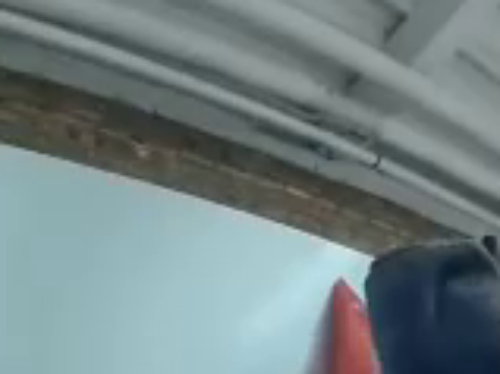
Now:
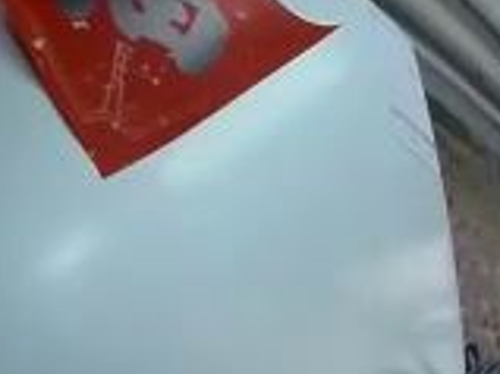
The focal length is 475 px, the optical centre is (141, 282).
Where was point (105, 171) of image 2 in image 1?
out of view
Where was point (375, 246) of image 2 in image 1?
out of view
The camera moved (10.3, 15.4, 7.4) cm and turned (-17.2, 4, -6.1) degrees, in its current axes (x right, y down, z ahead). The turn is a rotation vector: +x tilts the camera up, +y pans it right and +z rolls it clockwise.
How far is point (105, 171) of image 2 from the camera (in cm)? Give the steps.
Match in image 1: out of view, so can't triangulate
Estimated depth ~ 15.1 cm
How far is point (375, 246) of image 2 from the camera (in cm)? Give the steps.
Match in image 1: out of view, so can't triangulate
Estimated depth ~ 22.9 cm
